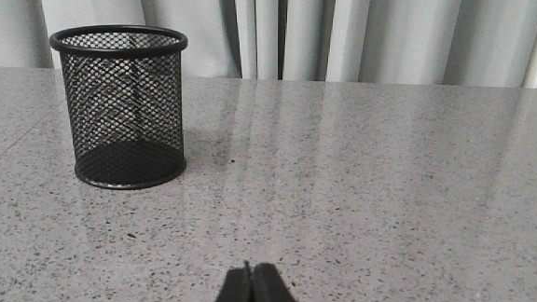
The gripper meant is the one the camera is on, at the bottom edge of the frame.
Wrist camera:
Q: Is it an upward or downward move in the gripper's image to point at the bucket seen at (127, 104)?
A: up
